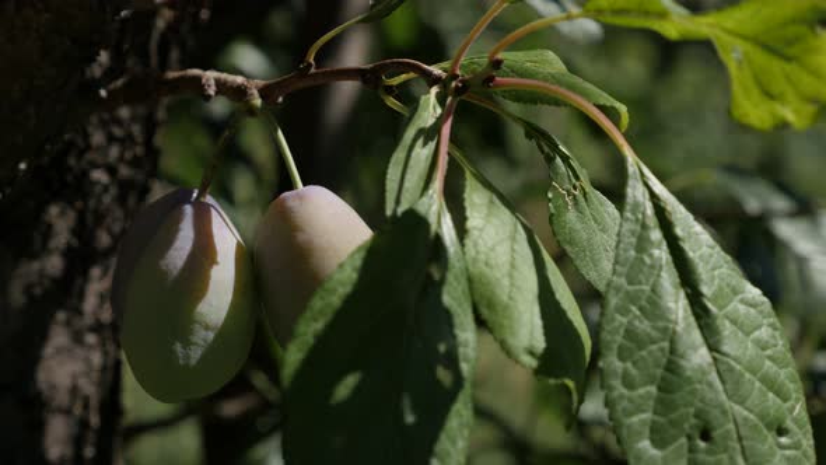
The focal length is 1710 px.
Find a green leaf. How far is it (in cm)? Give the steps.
Pixel: (521, 290)
Opposite edges: (465, 181), (580, 399)
Size in pixels = √((580 − 465)² + (399 − 181)²) = 246 px
True size ≈ 4.9 cm
Depth = focal length × true size / size in pixels = 1710 × 4.9 / 246 = 34.1 cm
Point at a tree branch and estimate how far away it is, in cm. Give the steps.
Pixel: (252, 87)
Opposite edges: (101, 93), (440, 70)
Size in pixels = √((440 − 101)² + (93 − 70)²) = 340 px
True size ≈ 7.7 cm
Depth = focal length × true size / size in pixels = 1710 × 7.7 / 340 = 38.7 cm
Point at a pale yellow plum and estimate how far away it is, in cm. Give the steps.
Pixel: (185, 299)
Opposite edges: (179, 189), (188, 397)
Size in pixels = √((188 − 179)² + (397 − 189)²) = 208 px
True size ≈ 4.3 cm
Depth = focal length × true size / size in pixels = 1710 × 4.3 / 208 = 35.4 cm
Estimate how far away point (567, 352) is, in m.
0.344
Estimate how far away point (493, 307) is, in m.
0.335
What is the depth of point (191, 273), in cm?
35.8
